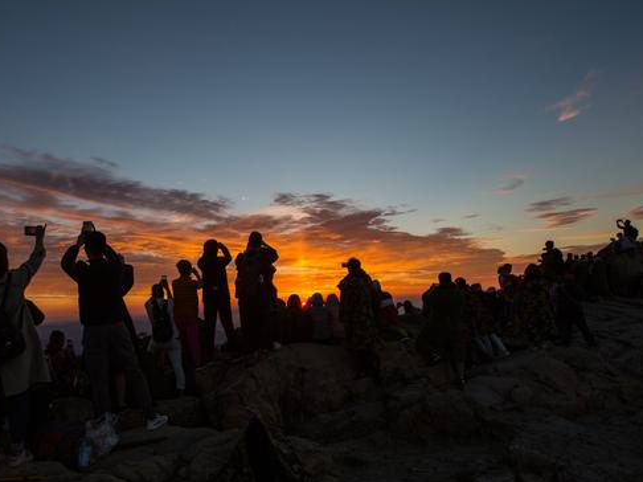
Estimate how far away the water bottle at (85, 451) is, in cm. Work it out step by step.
Edges: (86, 437), (84, 469)
Actual size ≈ 39.3 cm
Apparent size = √((86 - 84)² + (469 - 437)²) = 32 px
Focal length ≈ 430 px
Distance from the camera = focal length × actual size / apparent size = 430 × 39.3 / 32 = 528.1 cm
